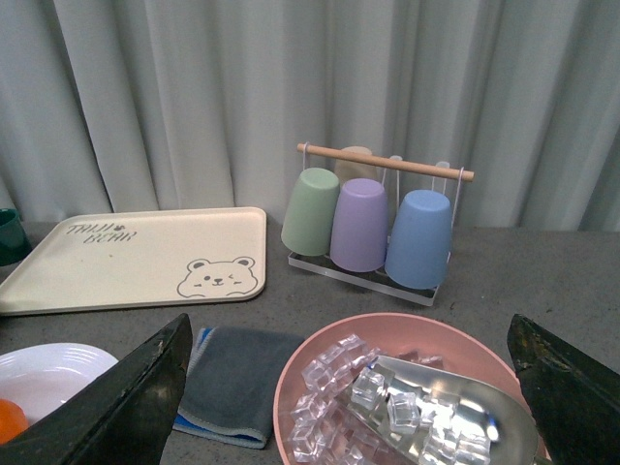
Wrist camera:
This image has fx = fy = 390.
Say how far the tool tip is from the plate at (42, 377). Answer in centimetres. It's 44.9 centimetres.
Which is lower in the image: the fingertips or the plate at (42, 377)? In the image, the plate at (42, 377) appears lower than the fingertips.
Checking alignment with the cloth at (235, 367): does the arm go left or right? I'm going with left.
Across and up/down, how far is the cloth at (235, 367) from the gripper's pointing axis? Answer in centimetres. Move the gripper 9.1 centimetres left and 26.9 centimetres down.
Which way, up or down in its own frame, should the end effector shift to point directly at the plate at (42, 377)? Move the gripper down.
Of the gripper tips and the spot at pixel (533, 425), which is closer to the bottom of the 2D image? The spot at pixel (533, 425) is closer to the bottom edge than the gripper tips.
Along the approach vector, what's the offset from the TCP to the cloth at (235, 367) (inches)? 8.7 inches or so.
